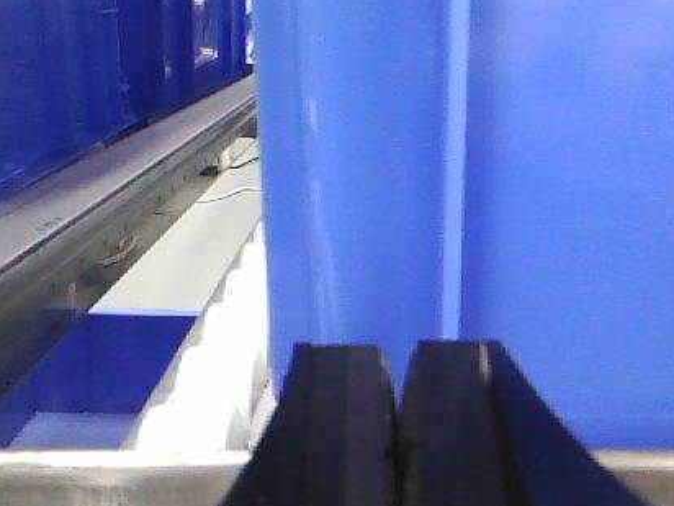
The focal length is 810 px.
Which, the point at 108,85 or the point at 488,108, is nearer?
the point at 488,108

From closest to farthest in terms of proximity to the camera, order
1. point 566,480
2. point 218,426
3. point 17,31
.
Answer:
point 566,480
point 218,426
point 17,31

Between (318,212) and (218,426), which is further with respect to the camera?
(218,426)

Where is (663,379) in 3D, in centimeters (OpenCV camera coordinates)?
(7.4, 2.9, 18.4)

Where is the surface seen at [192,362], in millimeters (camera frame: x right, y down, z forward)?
(-50, 38, 292)

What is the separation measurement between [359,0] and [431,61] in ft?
0.062

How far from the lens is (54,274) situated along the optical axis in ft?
1.149

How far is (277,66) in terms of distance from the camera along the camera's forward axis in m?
0.169

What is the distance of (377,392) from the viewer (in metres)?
0.102

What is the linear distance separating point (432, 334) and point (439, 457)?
0.099m

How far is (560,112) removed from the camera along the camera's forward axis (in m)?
0.154

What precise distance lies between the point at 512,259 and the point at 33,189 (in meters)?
0.296

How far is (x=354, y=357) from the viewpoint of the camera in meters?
0.110

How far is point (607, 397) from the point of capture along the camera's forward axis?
188mm

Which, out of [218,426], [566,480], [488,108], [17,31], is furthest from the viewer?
[17,31]

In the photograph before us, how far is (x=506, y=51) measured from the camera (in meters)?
0.150

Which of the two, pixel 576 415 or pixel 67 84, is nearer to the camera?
pixel 576 415

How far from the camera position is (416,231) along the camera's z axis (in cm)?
17.3

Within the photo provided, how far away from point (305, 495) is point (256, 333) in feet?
0.754

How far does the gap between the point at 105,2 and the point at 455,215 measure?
0.431 meters

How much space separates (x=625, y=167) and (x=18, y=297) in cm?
24.8

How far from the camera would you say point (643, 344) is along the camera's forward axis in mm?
178

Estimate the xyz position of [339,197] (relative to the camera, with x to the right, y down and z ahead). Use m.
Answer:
(0.001, -0.012, 0.177)
